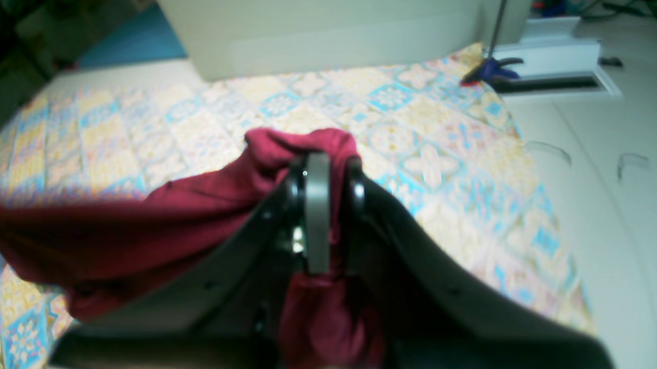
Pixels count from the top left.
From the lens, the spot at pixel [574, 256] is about 0.337 m away.
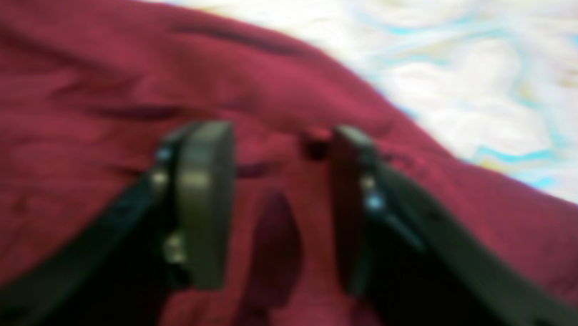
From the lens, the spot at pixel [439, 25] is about 0.225 m away.
